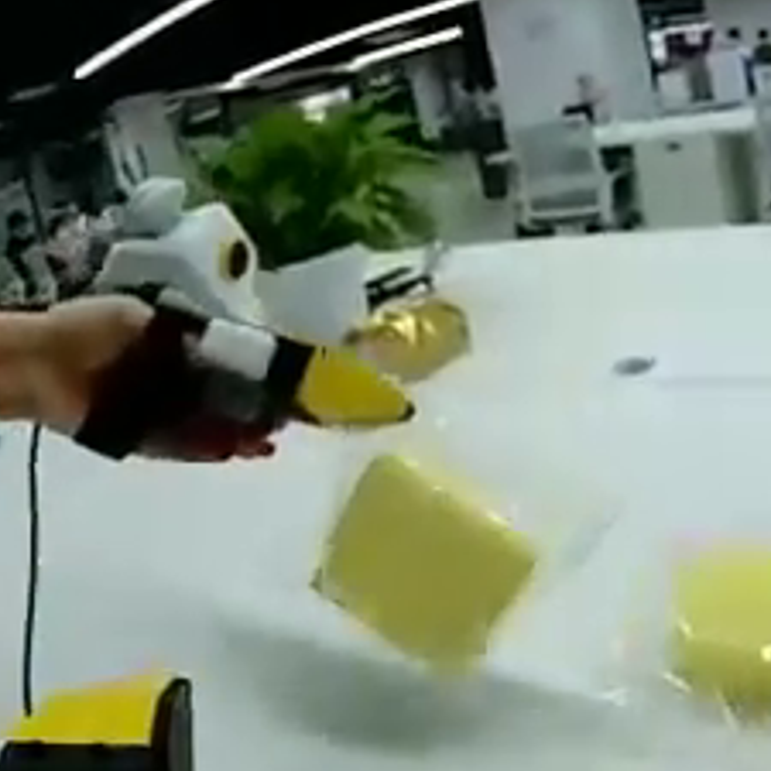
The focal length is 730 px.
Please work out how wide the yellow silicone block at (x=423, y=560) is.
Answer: Approximately 8.2cm.
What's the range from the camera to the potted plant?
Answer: Approximately 84.2cm.
